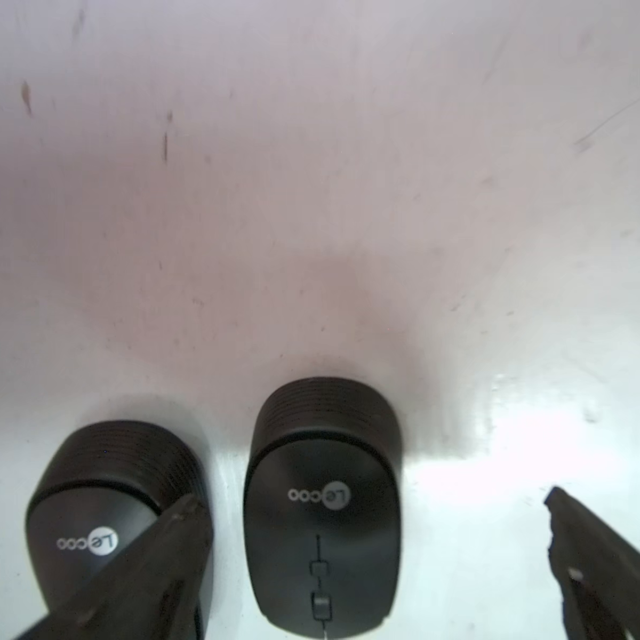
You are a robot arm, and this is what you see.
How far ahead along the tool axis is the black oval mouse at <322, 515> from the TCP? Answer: 1.8 centimetres
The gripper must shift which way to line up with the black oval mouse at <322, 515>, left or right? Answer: left
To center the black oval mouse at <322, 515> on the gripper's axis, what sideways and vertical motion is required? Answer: left: 1.8 centimetres, down: 2.5 centimetres
